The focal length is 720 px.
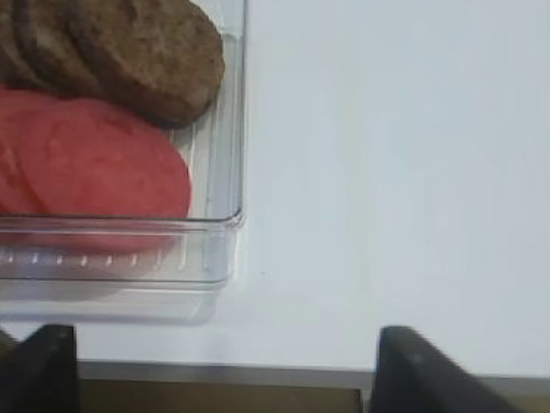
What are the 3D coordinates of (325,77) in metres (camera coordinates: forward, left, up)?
(0.409, -0.028, 0.073)

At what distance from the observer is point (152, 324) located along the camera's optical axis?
306 mm

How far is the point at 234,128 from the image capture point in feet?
1.203

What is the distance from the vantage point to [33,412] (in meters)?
0.096

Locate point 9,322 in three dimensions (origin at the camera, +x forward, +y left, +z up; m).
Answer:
(0.302, 0.114, -0.050)

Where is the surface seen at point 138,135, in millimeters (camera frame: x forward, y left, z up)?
(345, 66, 34)

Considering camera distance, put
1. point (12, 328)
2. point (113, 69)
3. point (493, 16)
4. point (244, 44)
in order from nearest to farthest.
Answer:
point (12, 328), point (113, 69), point (244, 44), point (493, 16)

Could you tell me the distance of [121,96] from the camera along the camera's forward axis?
343mm

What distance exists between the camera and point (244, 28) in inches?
15.01

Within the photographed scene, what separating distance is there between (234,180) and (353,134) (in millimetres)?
84

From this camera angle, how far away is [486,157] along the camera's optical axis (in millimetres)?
375

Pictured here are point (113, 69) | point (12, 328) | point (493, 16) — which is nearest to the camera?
point (12, 328)

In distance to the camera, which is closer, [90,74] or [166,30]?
[90,74]

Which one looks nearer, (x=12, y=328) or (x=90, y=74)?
(x=12, y=328)

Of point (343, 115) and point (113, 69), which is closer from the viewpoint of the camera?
point (113, 69)

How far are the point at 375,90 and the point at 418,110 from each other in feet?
0.087

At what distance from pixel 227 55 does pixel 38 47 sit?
118 millimetres

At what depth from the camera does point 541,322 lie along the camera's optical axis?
0.316 meters

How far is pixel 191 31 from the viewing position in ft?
1.270

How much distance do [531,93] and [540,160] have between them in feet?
0.165

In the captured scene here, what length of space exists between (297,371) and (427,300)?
67 mm

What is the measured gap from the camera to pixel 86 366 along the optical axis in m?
0.296

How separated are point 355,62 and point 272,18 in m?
0.061
